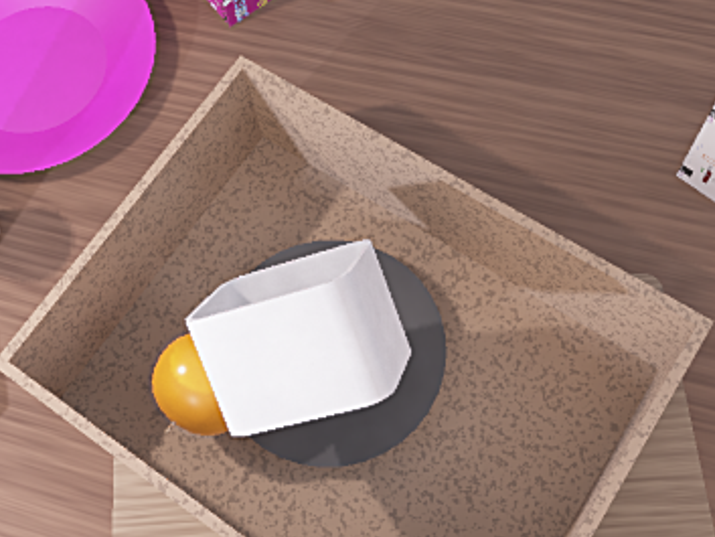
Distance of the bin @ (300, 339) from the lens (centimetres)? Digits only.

65.4

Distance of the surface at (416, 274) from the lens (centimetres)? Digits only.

84.9

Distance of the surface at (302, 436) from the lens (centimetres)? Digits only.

79.6

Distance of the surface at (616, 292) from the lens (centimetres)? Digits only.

73.6

